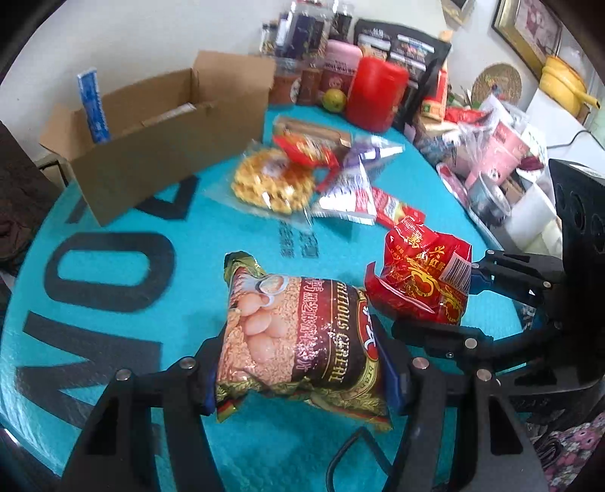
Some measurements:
Operator: distance camera pixel (427, 294)
(in cm)
Robot: approximately 12.3 cm
Operator: Between pixel (323, 74) and pixel (222, 272), which is nearer the lens?
Robot: pixel (222, 272)
Operator: From the camera's point of view, how much farther is pixel (435, 156) than pixel (301, 348)? (in cm)
Robot: approximately 30.1 cm
